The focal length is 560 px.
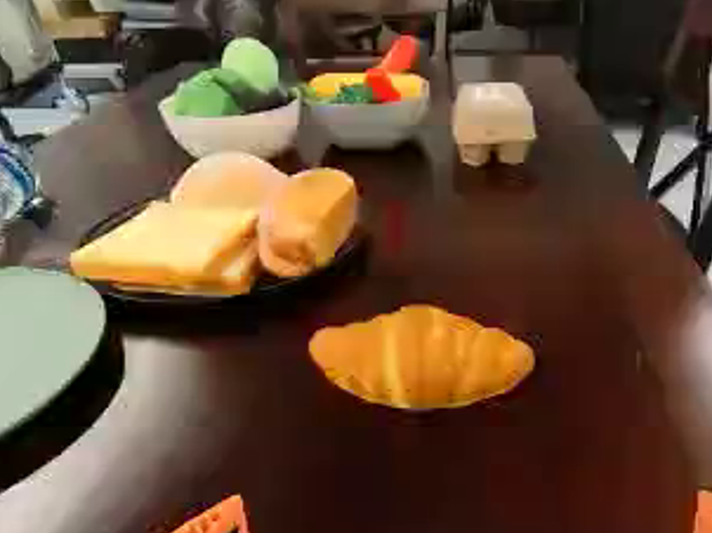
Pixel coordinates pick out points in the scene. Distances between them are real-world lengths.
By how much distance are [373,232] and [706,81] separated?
2.664ft

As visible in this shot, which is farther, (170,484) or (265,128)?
(265,128)

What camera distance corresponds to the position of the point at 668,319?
386 mm

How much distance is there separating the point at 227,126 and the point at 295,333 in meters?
0.36

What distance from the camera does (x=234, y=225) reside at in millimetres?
511

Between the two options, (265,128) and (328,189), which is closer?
(328,189)

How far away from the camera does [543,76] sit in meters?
1.07

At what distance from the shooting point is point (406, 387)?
332 millimetres

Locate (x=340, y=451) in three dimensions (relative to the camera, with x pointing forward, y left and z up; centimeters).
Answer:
(32.0, 1.0, -10.7)

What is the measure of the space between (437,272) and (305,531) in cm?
26.5

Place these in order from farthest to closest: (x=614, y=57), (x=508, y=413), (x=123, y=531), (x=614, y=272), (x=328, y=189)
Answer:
1. (x=614, y=57)
2. (x=328, y=189)
3. (x=614, y=272)
4. (x=508, y=413)
5. (x=123, y=531)

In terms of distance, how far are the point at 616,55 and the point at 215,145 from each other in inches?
121.25

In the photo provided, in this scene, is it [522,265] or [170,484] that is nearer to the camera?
[170,484]

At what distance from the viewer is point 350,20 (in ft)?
3.92

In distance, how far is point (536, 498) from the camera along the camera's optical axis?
0.27 metres

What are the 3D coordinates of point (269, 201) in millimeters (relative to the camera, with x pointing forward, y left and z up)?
(504, 67, 48)

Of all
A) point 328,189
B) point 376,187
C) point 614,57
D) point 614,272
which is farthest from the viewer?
point 614,57

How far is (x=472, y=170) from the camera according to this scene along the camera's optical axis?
0.69 meters

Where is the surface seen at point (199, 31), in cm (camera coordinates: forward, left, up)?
(311.5, 70.4, 106.7)

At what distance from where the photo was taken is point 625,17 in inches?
121.76

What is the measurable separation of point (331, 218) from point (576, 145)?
1.310ft

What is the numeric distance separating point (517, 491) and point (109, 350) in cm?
31.1

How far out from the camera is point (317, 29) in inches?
46.95
